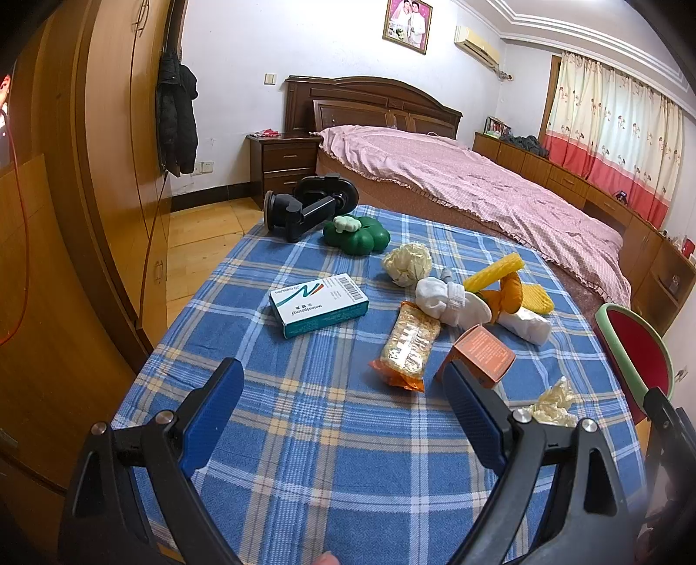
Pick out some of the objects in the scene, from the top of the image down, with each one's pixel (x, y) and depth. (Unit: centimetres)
bed: [364, 86]; 181.2 cm
black jacket: [178, 139]; 105.8 cm
black jacket: [530, 144]; 230.9 cm
brown wooden nightstand: [278, 164]; 160.7 cm
black phone holder: [315, 200]; 43.3 cm
green broccoli toy: [362, 235]; 35.8 cm
crumpled paper ball: [408, 264]; 29.4 cm
white sock bundle: [449, 303]; 25.1 cm
orange cardboard box: [487, 358]; 18.6 cm
packaged snack bar: [403, 360]; 20.8 cm
crumpled paper ball: [551, 407]; 15.6 cm

